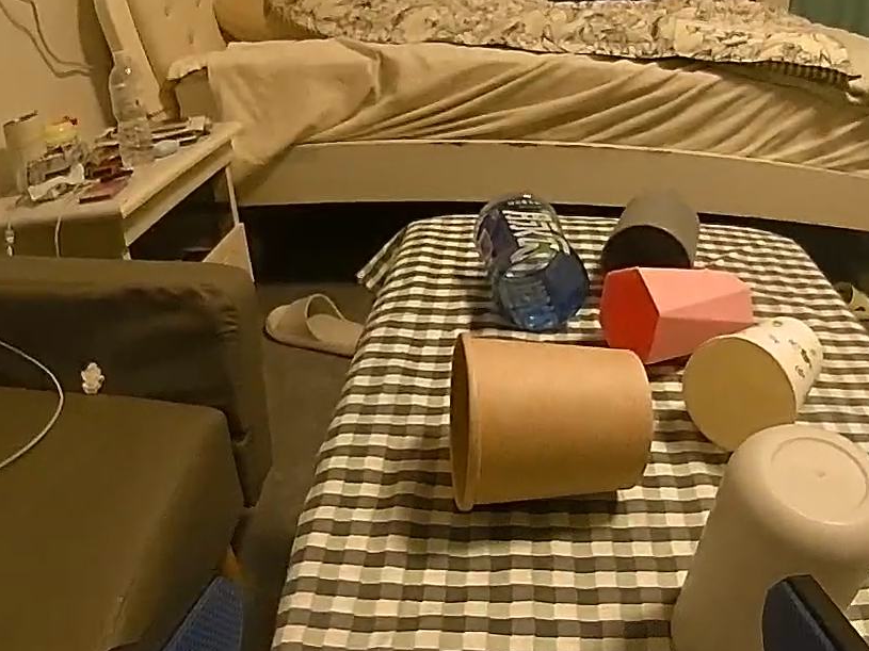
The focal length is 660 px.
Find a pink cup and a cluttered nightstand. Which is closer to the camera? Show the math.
Pink cup: at (675, 311), depth ≈ 39.7 cm
Cluttered nightstand: at (110, 189), depth ≈ 88.0 cm
Compare the depths: 39.7 < 88.0
Answer: pink cup
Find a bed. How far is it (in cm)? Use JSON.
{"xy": [579, 93], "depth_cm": 123.8}
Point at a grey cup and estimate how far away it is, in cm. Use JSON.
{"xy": [650, 237], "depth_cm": 46.4}
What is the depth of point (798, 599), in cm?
9.6
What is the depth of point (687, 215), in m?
0.52
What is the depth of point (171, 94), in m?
1.27
